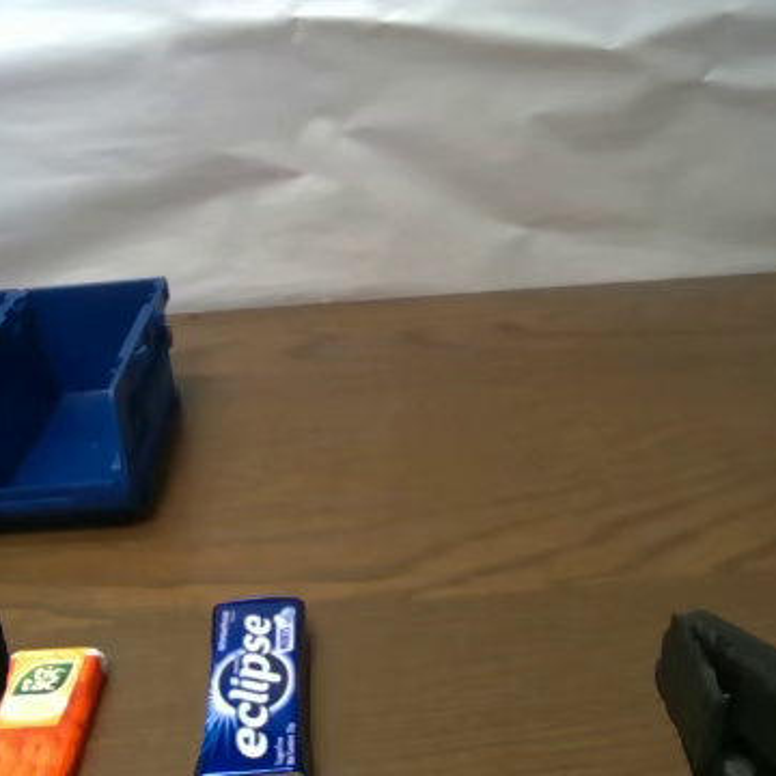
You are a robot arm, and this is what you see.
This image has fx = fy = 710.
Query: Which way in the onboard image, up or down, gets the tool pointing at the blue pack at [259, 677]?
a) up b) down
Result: b
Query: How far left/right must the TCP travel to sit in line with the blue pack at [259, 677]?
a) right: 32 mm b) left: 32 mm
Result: b
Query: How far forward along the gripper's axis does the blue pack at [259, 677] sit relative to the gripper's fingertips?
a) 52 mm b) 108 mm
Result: b
